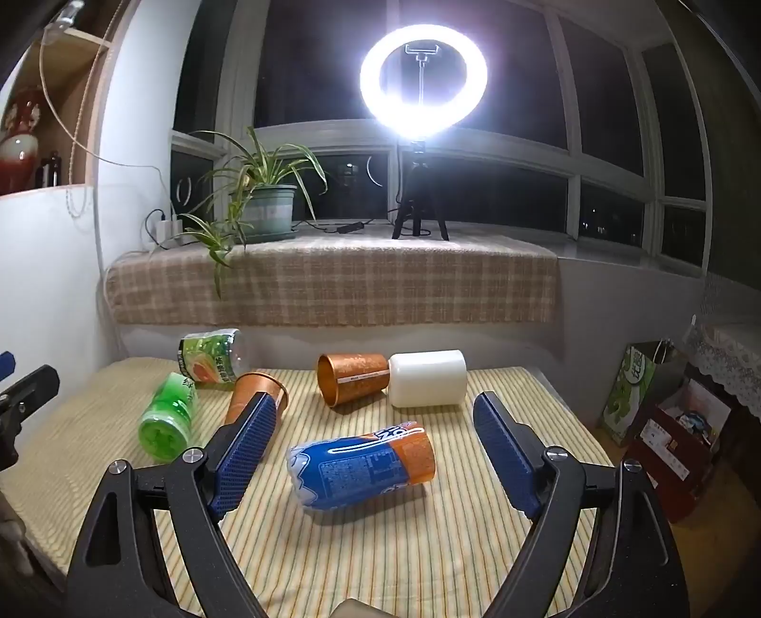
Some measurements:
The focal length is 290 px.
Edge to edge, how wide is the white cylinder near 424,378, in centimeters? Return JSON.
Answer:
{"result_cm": 10}
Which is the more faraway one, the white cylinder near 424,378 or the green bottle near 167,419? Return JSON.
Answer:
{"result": "white cylinder"}
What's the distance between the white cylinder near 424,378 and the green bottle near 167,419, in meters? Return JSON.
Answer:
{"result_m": 0.30}
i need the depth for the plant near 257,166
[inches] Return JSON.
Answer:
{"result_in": 20}
